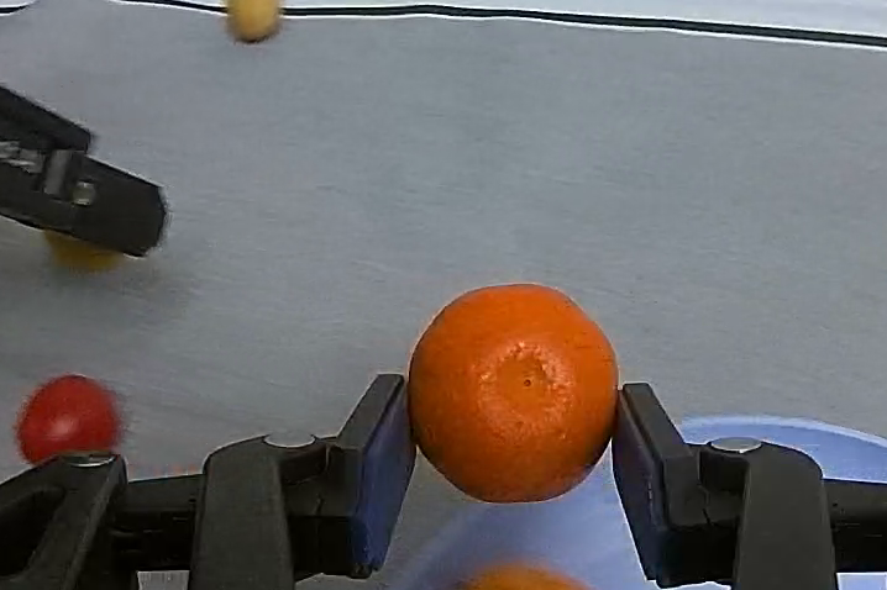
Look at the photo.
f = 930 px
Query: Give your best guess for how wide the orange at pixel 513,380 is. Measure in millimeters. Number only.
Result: 31
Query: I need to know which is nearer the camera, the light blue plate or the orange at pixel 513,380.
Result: orange
